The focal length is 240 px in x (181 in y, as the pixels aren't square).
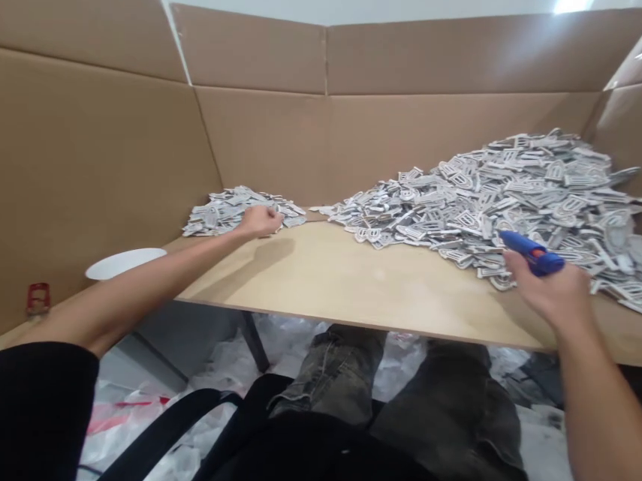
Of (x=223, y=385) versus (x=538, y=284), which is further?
(x=223, y=385)

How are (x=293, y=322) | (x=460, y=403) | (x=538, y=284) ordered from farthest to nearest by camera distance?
(x=293, y=322)
(x=460, y=403)
(x=538, y=284)

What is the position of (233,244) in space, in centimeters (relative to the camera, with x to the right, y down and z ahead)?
(-14.7, 0.8, 41.5)

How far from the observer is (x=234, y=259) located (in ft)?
1.822

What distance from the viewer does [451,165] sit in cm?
65.8

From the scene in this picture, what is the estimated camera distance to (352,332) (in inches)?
18.87

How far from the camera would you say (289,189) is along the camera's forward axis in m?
0.846

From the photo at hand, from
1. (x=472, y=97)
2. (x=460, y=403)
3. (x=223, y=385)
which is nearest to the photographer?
(x=460, y=403)

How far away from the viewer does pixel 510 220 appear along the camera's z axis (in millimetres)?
488

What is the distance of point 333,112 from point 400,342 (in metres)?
1.098

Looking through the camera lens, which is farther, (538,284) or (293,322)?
(293,322)

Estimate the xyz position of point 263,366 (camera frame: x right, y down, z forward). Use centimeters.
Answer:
(-20.7, 61.1, 87.9)

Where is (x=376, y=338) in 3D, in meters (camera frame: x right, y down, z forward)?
(0.115, 0.269, 0.483)

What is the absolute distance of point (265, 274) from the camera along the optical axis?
0.496 metres

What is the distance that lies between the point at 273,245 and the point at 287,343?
67.5 cm

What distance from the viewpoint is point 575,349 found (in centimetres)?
25.5

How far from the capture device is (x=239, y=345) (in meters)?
0.966

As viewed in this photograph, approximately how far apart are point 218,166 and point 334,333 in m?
0.722

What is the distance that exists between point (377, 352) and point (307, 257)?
0.297 m

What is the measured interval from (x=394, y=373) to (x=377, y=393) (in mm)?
99

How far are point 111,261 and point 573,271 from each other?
0.719 meters

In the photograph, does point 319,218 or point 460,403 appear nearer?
point 460,403

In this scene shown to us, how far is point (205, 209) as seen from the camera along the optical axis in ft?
2.169
